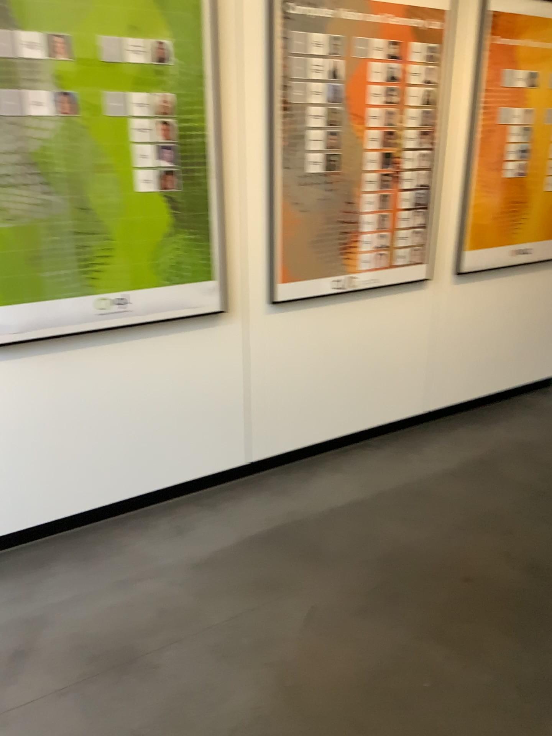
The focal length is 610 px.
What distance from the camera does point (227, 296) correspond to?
257 cm

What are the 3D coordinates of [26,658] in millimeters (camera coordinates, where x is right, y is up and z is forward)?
(-777, -932, 1913)

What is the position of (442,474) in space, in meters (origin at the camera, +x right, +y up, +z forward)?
(0.81, -0.55, 2.94)

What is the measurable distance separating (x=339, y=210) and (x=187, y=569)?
1617 mm

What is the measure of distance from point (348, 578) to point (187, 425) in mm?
927

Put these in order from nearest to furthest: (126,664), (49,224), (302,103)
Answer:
(126,664)
(49,224)
(302,103)

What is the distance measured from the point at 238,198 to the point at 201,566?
144 cm

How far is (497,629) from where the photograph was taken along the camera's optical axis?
2021 mm

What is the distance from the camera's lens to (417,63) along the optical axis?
2.65 meters

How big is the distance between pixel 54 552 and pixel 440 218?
2296mm

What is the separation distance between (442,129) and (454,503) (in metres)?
1.71

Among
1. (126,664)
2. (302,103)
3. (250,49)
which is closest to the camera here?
(126,664)

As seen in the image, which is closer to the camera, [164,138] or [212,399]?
[164,138]

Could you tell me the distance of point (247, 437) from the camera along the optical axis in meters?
2.85

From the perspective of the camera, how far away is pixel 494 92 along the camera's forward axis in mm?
2920

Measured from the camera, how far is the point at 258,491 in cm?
282

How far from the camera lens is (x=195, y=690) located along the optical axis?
1812mm

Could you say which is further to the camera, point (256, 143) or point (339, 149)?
point (339, 149)

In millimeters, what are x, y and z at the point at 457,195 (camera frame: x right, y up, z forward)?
(893, 805, 3000)

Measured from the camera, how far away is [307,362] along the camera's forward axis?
2.89 metres

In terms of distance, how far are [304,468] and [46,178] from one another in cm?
174

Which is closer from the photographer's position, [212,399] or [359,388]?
[212,399]

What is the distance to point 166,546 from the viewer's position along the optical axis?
2.44 meters
